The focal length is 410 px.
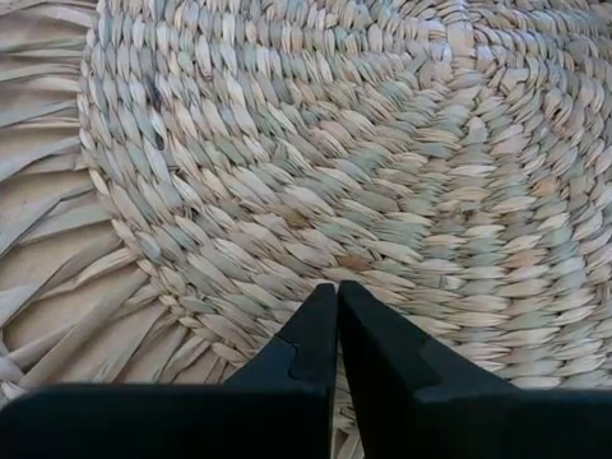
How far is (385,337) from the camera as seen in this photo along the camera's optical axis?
0.243 ft

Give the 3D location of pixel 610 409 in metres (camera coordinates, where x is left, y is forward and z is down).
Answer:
(-0.025, 0.035, 0.015)

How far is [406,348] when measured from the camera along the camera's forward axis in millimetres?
69

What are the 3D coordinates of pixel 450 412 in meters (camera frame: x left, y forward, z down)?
(-0.014, 0.042, 0.018)

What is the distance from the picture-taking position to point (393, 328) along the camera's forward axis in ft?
0.25

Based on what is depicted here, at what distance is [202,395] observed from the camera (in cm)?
3.4

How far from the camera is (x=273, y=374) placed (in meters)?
0.06

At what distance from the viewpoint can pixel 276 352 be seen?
0.221 ft

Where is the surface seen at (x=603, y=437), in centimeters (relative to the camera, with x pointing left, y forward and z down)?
(-2.5, 3.6, 1.8)

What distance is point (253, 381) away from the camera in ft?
0.19

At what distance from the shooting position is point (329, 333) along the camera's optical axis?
0.08 metres

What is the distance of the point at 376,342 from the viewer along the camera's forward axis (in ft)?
0.24
